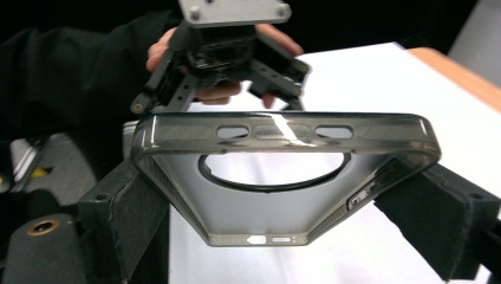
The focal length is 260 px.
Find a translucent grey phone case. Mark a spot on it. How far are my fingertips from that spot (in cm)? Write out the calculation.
Where the fingertips would meet: pixel (270, 161), depth ≈ 11.2 cm
Translucent grey phone case: pixel (221, 136), depth ≈ 6.0 cm
Ahead = object depth − fingertip depth = 6.0 − 11.2 = -5.2 cm
Right of the fingertips ≈ -1.6 cm
Down from the fingertips ≈ -1.0 cm
Total distance = √(ahead² + right² + down²) = √((-5.2)² + (-1.6)² + (-1.0)²) = 5.5 cm
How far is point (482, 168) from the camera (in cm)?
31.9
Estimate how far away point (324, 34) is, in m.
1.194
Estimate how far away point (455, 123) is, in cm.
38.2
